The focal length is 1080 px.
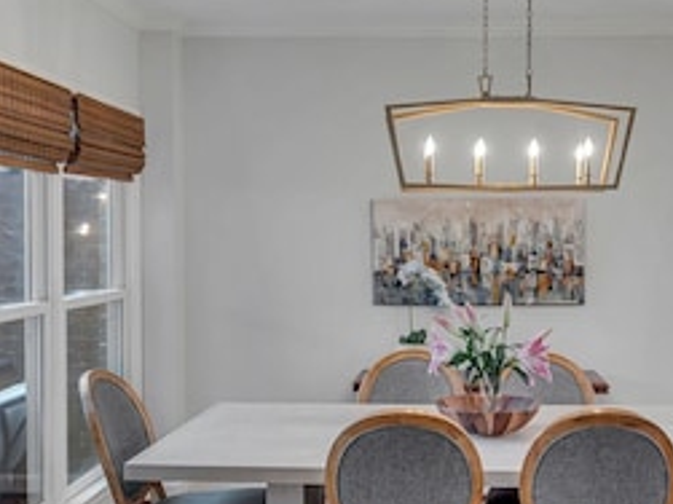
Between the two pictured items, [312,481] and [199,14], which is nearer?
[312,481]

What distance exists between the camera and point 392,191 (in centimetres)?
571

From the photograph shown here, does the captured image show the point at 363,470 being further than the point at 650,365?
No

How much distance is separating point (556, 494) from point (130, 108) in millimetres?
3256

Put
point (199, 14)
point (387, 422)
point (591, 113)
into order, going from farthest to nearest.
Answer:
point (199, 14), point (591, 113), point (387, 422)

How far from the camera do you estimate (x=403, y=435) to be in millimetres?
3080

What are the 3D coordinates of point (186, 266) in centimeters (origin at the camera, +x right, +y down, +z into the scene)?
(-79, 8, 584)

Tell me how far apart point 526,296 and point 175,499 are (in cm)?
244

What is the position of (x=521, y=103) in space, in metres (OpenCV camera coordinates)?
(0.61, -0.49, 3.52)

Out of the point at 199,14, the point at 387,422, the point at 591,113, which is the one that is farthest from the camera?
the point at 199,14

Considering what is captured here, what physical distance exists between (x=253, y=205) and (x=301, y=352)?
0.83 m

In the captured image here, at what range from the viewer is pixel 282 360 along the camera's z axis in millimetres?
5774

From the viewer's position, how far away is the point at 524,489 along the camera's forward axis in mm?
3096

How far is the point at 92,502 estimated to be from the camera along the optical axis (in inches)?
197

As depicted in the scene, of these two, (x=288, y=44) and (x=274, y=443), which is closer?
(x=274, y=443)

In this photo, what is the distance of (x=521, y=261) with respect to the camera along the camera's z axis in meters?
5.61

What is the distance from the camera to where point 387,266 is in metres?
5.66

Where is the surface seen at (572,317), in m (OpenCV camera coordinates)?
(1.25, 0.35, 5.61)

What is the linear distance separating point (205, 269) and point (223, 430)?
6.63 ft

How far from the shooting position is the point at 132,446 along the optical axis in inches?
149

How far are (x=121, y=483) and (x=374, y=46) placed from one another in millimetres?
2996

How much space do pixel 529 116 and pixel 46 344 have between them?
2.66 metres

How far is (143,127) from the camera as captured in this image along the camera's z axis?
562 cm
